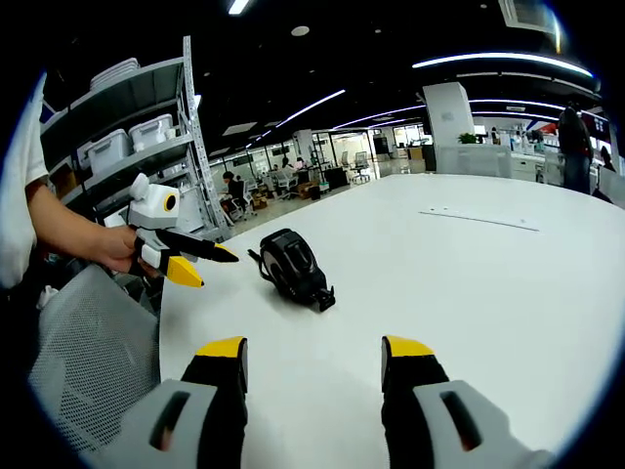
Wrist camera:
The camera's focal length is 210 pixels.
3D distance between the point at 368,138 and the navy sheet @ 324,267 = not in the image
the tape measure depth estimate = 0.23 meters
